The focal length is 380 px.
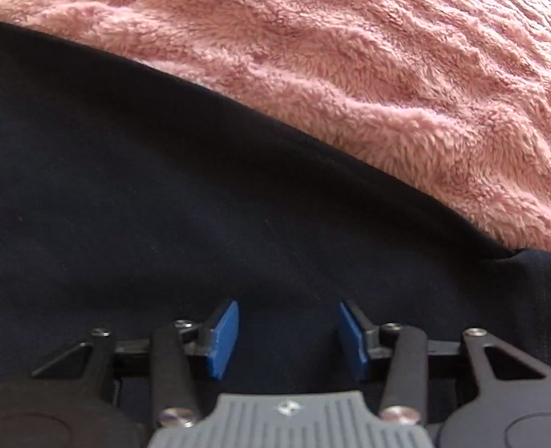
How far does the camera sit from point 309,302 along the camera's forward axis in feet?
0.508

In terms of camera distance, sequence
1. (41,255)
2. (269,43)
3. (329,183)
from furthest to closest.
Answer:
(269,43)
(329,183)
(41,255)

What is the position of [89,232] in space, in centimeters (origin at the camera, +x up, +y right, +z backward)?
(-0.4, -9.0, -16.9)

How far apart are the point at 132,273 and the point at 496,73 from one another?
0.313 m

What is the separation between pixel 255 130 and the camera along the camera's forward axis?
20.3cm

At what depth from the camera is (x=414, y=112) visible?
21.0 centimetres

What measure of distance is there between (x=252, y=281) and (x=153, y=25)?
19.1cm

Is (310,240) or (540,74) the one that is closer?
(310,240)

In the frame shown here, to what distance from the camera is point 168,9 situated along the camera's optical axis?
244 mm

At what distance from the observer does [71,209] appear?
173 millimetres

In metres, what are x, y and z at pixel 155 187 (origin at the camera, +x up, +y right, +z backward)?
(0.019, -0.061, -0.187)

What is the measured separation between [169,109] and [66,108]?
0.231 ft

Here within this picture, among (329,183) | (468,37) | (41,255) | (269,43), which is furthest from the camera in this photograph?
(468,37)

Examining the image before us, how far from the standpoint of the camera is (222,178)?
197 millimetres

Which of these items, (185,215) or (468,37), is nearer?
(185,215)

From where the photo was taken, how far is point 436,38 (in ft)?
0.868

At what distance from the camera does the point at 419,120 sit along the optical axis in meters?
0.208

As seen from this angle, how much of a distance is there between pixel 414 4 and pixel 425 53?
0.075m

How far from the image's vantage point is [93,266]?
0.528ft

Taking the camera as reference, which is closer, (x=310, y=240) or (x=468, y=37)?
(x=310, y=240)

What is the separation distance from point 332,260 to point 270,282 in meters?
0.038

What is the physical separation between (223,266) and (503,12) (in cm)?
47.1

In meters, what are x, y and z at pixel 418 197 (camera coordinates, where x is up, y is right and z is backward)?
(0.015, 0.078, -0.197)
